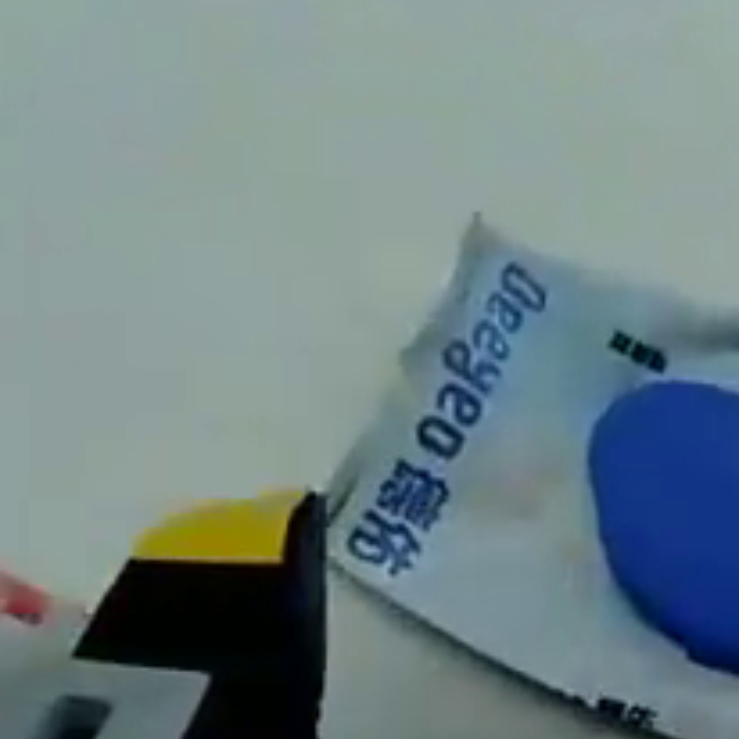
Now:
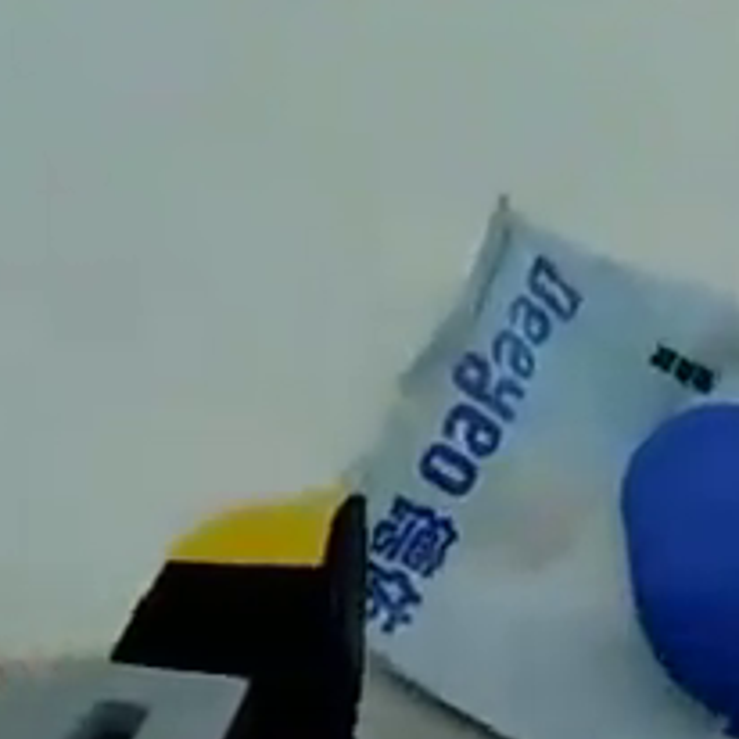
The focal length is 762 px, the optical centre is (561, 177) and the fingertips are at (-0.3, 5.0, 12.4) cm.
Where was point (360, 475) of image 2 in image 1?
[360, 446]
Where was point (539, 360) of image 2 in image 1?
[513, 345]
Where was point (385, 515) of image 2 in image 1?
[389, 476]
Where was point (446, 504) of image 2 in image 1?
[439, 466]
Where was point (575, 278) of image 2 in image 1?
[542, 278]
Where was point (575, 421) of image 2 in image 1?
[545, 396]
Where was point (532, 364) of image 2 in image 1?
[507, 348]
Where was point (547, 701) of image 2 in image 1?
[528, 631]
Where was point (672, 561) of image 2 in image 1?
[636, 513]
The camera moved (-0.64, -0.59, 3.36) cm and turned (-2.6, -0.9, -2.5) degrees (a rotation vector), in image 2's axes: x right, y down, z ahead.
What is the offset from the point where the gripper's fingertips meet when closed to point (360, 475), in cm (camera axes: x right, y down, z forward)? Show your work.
Same point in image 1: (360, 446)
Lens distortion: large, but it has little effect on this depth
Corrected for the turn = (360, 446) rotated by (2.6, 0.9, 2.5) degrees = (365, 398)
Disparity in y = 398 - 475 = -77 px
Pixels from centre = 398 - 177 = 221 px
Depth = (focal length × move down - pixels from centre × move ahead) / disparity = (762 × (-0.59) - 221 × 3.36) / (-77) = (-449.58 - 742.56) / (-77) = -1192.14 / (-77) = 15.5 cm
Right of the camera ≈ -4.4 cm
Down from the camera ≈ 6.6 cm
Offset = (right, down, depth) - fingertips = (-4.4, 6.6, 15.5) - (-0.3, 5.0, 12.4) = (-4.1, 1.6, 3.1) cm
Would the fingertips close on that exact spot? no
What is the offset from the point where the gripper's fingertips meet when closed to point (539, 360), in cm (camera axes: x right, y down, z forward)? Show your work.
Same point in image 1: (513, 345)
Lens distortion: small
Corrected for the turn = (513, 345) rotated by (2.6, 0.9, 2.5) degrees = (519, 307)
Disparity in y = 307 - 360 = -53 px
Pixels from centre = 307 - 177 = 130 px
Depth = (focal length × move down - pixels from centre × move ahead) / disparity = (762 × (-0.59) - 130 × 3.36) / (-53) = (-449.58 - 436.8) / (-53) = -886.38 / (-53) = 16.7 cm
Right of the camera = (x - centre x) × depth / focal length = (539 - 561) × 16.7 / 762 = -0.5 cm
Down from the camera = (y - centre y) × depth / focal length = (360 - 177) × 16.7 / 762 = 4.0 cm
Offset = (right, down, depth) - fingertips = (-0.5, 4.0, 16.7) - (-0.3, 5.0, 12.4) = (-0.2, -1.0, 4.3) cm
Would the fingertips close on that exact spot? no
